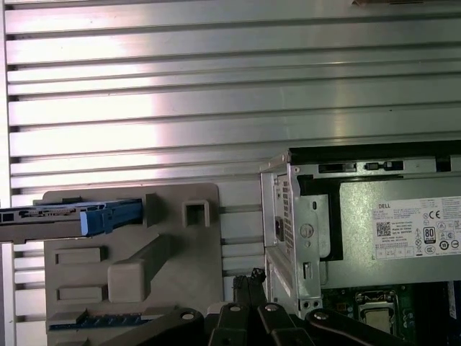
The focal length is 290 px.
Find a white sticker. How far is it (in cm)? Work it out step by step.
Location: (410, 227)
Opposite edges: (415, 199), (419, 256)
Size in pixels = √((419 - 415)² + (256 - 199)²) = 57 px
True size ≈ 4.1 cm
Distance from the camera = focal length × true size / size in pixels = 290 × 4.1 / 57 = 20.9 cm
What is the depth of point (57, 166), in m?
0.36
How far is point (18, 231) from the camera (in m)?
0.20
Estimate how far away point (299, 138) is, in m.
0.36
